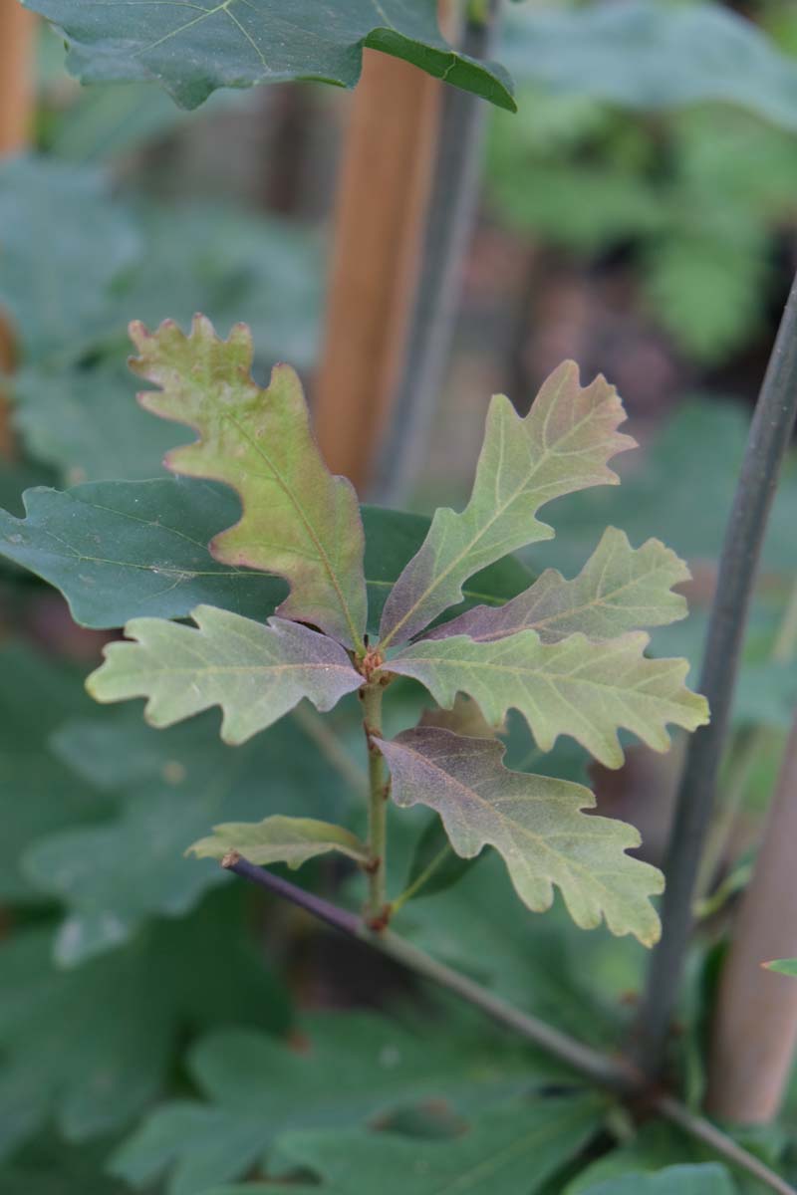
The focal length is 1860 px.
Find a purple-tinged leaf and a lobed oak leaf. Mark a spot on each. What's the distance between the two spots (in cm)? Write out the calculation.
Purple-tinged leaf: at (563, 686), depth ≈ 44.1 cm
Lobed oak leaf: at (262, 468), depth ≈ 45.0 cm
Gap across the image ≈ 8.9 cm
Depth gap = 45.0 - 44.1 = 0.9 cm
Straight-line distance = √(gap across the image² + depth gap²) = √(8.9² + 0.9²) = 8.9 cm
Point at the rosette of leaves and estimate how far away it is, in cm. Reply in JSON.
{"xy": [414, 637], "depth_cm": 48.2}
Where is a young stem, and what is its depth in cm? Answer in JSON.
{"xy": [376, 803], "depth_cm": 47.2}
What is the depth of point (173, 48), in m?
0.452
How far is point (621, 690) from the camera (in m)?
0.439
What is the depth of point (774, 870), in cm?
55.6
